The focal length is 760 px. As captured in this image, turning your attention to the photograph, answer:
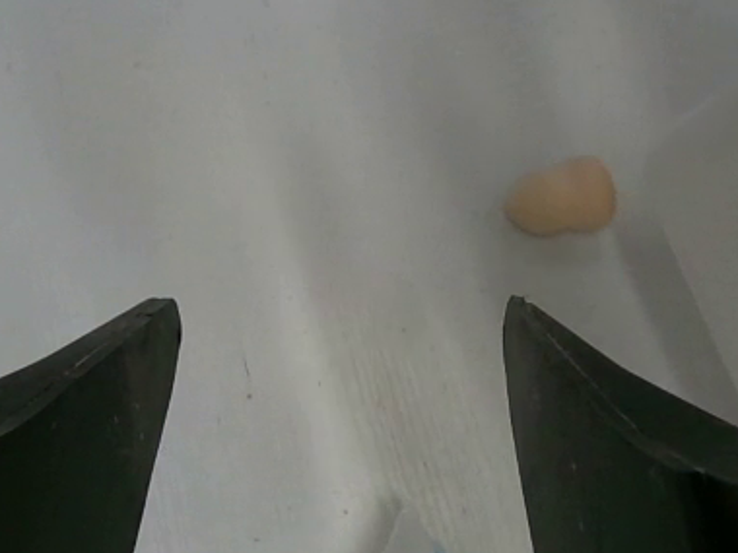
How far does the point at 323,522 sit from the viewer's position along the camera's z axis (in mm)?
371

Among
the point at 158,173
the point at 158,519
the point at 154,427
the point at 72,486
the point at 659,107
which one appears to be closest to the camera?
the point at 72,486

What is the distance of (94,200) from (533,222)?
0.224 m

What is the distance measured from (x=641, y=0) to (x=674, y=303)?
0.593 feet

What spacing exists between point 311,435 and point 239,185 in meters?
0.132

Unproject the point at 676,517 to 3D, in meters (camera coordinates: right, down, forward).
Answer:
(0.028, 0.022, 0.070)

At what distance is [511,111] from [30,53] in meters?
0.261

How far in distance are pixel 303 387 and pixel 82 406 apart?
0.280m

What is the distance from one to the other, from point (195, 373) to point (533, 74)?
245 millimetres

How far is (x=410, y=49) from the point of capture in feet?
1.374

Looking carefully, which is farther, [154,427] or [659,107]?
[659,107]

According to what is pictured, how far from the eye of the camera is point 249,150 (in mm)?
399

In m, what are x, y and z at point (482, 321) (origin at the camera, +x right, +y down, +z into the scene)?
(0.059, 0.023, 0.397)

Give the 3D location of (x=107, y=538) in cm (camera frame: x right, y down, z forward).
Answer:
(-3.9, 3.9, 11.6)

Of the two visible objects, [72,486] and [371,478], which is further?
[371,478]

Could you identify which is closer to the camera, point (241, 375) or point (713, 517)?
point (713, 517)

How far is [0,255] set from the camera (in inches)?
14.77

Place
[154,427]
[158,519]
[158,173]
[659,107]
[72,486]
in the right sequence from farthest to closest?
[659,107]
[158,173]
[158,519]
[154,427]
[72,486]

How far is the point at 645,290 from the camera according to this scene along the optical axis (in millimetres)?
410

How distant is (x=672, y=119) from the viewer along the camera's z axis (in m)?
0.430

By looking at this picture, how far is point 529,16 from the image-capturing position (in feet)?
1.413

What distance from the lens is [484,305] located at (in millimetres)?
399

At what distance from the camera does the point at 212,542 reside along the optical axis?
36.4 centimetres
